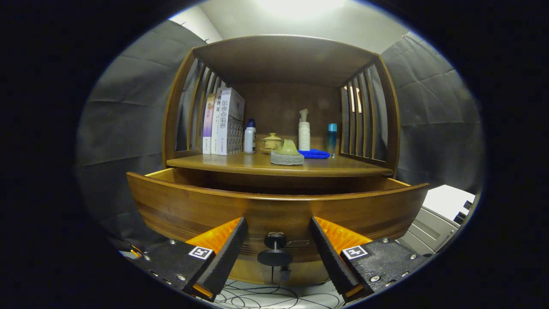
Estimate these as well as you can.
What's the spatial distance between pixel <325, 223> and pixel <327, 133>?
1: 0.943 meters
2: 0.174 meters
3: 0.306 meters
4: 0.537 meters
4
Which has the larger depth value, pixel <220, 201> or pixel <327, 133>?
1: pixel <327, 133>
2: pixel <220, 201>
1
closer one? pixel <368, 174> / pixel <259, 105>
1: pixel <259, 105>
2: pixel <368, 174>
2
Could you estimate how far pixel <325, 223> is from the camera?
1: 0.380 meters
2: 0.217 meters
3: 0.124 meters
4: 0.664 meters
3
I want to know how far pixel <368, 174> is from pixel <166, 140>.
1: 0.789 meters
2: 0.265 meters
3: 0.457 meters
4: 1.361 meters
3
